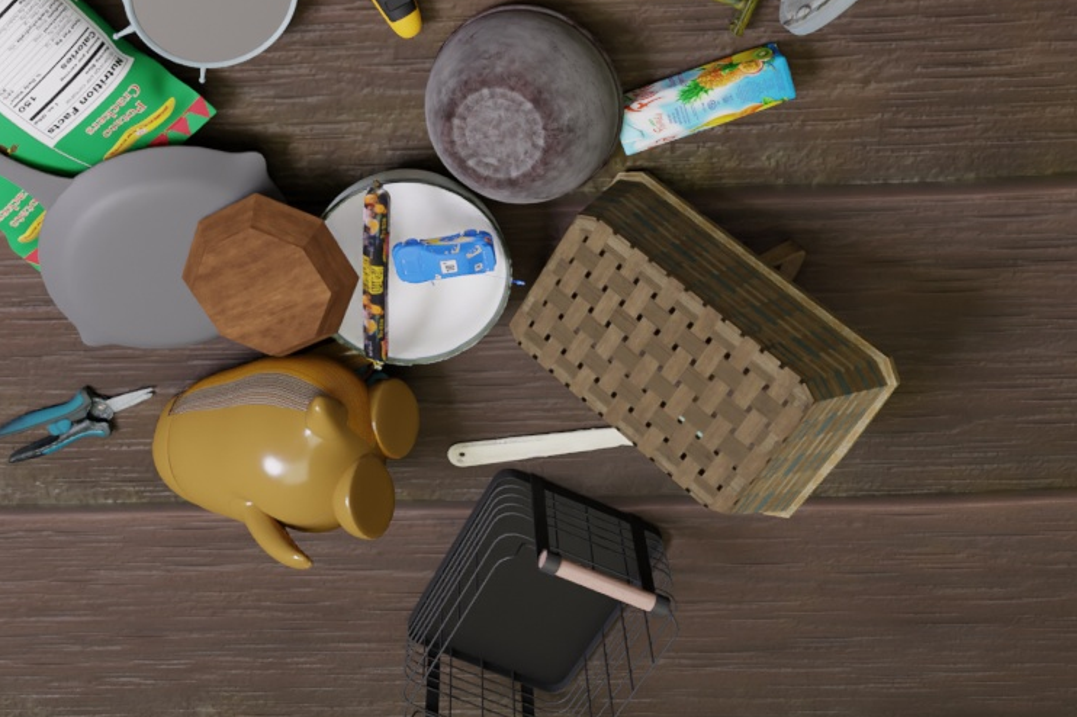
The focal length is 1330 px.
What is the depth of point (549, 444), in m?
1.101
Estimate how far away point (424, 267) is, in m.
0.967
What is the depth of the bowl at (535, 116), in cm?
92.9
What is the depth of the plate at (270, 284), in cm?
96.8
